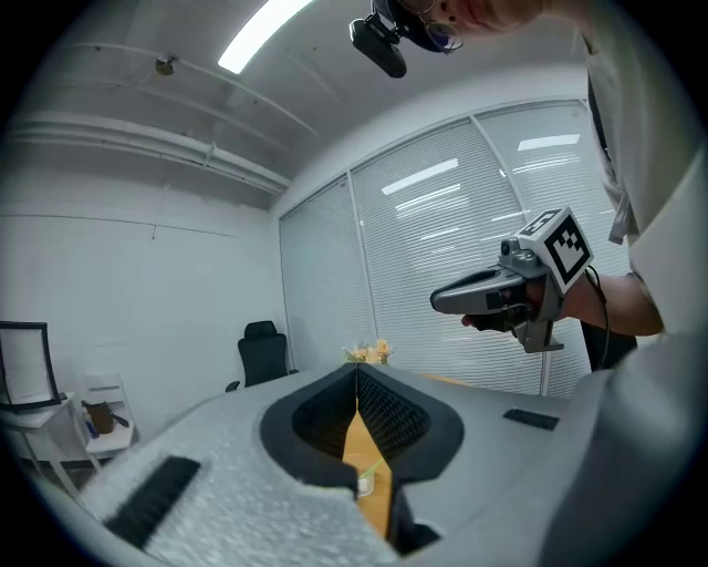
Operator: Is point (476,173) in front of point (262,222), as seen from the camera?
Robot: yes
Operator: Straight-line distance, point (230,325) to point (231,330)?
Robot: about 0.2 feet
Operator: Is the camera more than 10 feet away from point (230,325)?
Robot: no
